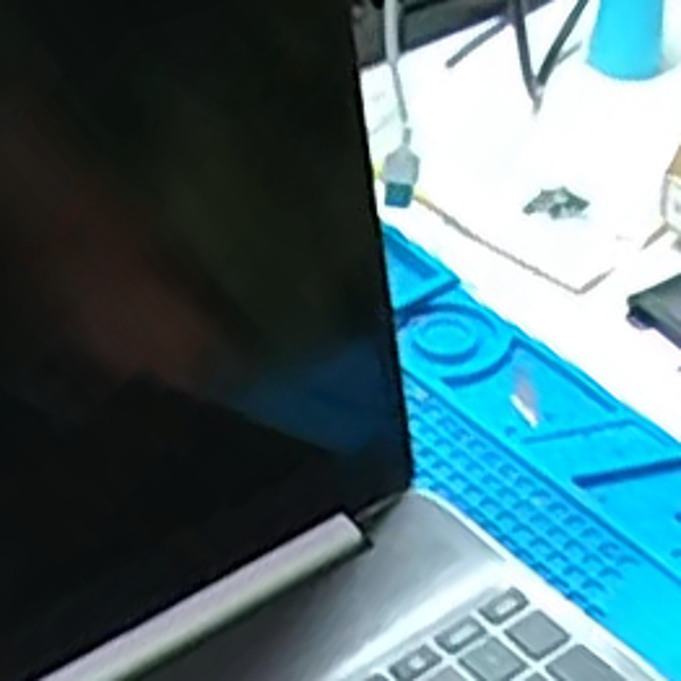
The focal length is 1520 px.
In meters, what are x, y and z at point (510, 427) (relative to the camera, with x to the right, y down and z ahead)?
(0.061, 0.031, 0.541)

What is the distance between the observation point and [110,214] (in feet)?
2.277

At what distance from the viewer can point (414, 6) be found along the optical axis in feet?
2.535

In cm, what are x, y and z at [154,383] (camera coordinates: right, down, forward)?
(-7.6, 1.8, 63.6)

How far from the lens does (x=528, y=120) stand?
2.454ft

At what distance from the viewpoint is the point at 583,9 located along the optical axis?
2.539ft

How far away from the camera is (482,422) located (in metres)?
0.543

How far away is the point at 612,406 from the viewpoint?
0.551 metres

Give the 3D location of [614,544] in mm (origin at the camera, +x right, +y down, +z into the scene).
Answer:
(91, 68, 496)

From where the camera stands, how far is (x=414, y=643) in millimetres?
451

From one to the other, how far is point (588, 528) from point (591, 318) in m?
0.132

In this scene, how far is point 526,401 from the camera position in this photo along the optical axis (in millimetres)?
560

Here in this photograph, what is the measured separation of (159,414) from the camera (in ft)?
2.099
